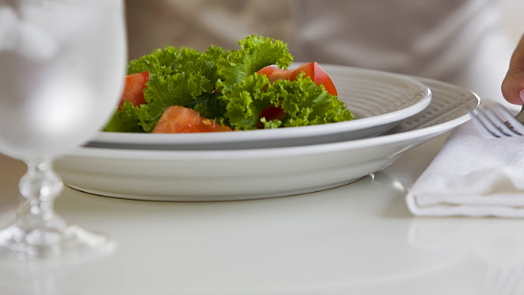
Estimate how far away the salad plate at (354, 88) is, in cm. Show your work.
Opposite edges: (98, 133), (430, 101)
Real span ≈ 19.9 cm
Span in pixels = √((430 - 98)² + (133 - 101)²) = 334 px
Focal length ≈ 1780 px
Distance from the camera = focal length · real span / span in pixels = 1780 · 19.9 / 334 = 106.1 cm
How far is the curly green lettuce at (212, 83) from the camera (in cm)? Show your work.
Opposite edges: (107, 123), (352, 115)
Real span ≈ 15.2 cm
Span in pixels = √((352 - 107)² + (123 - 115)²) = 245 px
Distance from the camera = focal length · real span / span in pixels = 1780 · 15.2 / 245 = 110.4 cm
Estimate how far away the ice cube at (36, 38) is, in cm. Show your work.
Opposite edges: (17, 29), (58, 50)
Real span ≈ 2.3 cm
Span in pixels = √((58 - 17)² + (50 - 29)²) = 46 px
Distance from the camera = focal length · real span / span in pixels = 1780 · 2.3 / 46 = 89.0 cm
